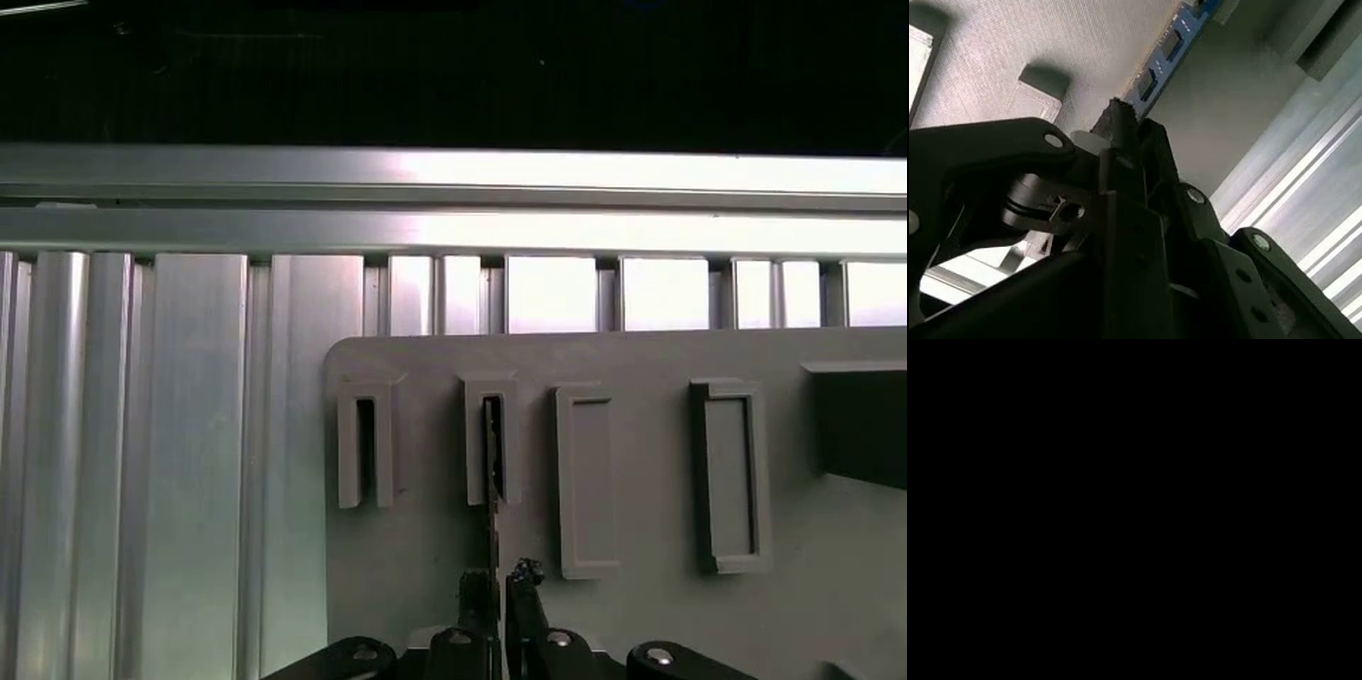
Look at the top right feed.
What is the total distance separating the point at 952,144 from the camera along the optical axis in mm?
94

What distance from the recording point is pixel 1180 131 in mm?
182

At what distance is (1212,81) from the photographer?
172 millimetres

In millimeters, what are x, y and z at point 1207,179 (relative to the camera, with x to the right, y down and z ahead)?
(29, 4, 194)

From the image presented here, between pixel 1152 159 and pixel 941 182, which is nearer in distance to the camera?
pixel 941 182

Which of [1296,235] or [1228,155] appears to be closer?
[1228,155]

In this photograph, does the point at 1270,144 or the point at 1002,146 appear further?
the point at 1270,144

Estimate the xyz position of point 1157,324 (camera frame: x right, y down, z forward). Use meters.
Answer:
(0.004, 0.025, 0.076)

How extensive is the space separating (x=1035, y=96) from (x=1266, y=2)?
0.083m

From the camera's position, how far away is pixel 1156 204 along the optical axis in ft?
0.420

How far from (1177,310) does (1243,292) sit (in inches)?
0.52

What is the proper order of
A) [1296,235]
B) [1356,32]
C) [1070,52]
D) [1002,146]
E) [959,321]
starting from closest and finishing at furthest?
1. [959,321]
2. [1002,146]
3. [1356,32]
4. [1070,52]
5. [1296,235]

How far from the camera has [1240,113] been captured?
7.06 inches

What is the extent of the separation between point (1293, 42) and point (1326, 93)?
4.8 cm

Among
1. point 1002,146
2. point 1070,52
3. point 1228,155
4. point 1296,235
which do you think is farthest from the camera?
point 1296,235

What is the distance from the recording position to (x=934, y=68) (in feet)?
0.540

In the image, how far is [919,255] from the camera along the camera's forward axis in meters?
0.068

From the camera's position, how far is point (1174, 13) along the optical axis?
15.6 cm

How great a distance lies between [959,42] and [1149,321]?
127mm

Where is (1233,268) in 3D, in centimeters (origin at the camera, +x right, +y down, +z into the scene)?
(2.0, 2.1, 9.9)

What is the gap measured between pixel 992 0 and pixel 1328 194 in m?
0.155

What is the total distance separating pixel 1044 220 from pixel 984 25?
0.083 metres

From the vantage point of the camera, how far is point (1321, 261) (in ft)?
0.740
